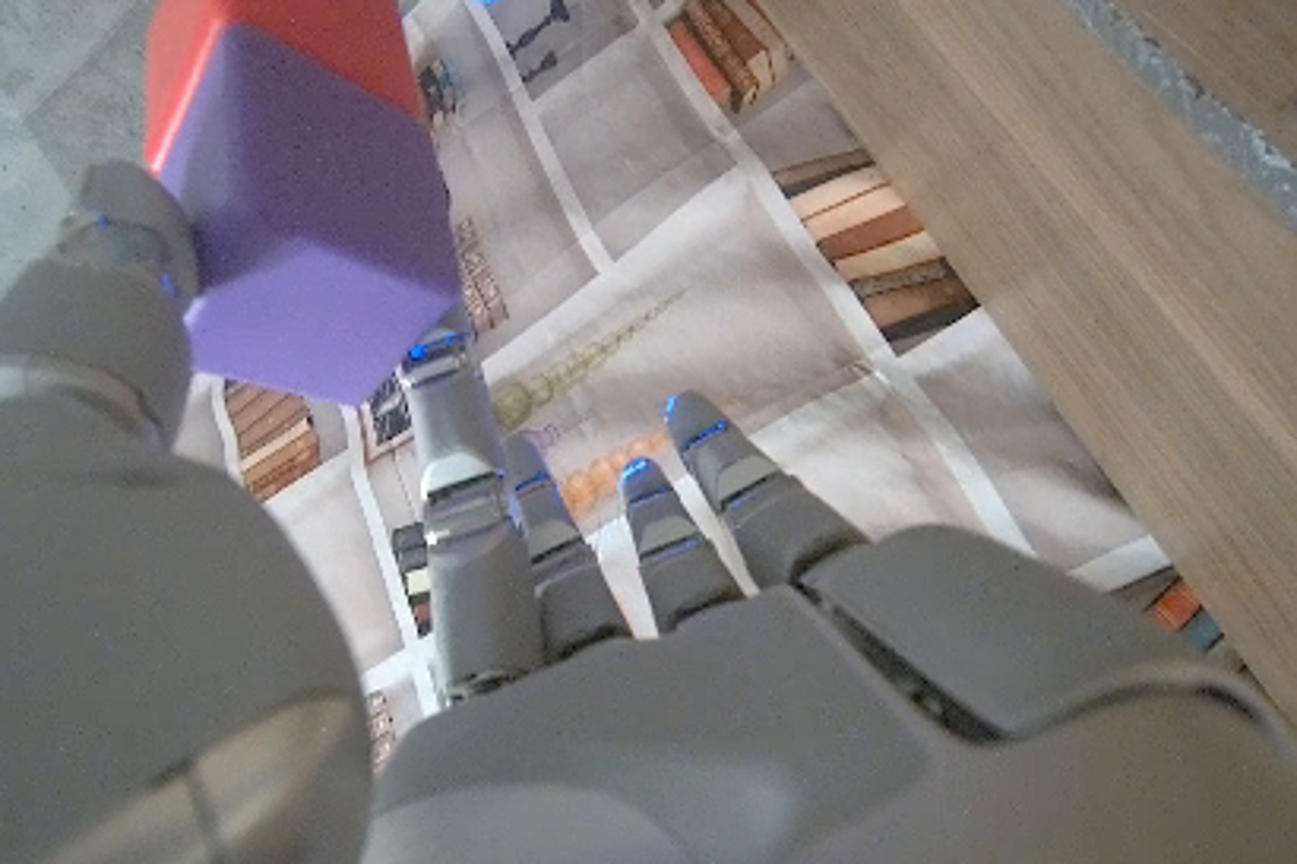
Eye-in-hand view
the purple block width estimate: 2.2 inches.
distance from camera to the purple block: 4.6 inches.
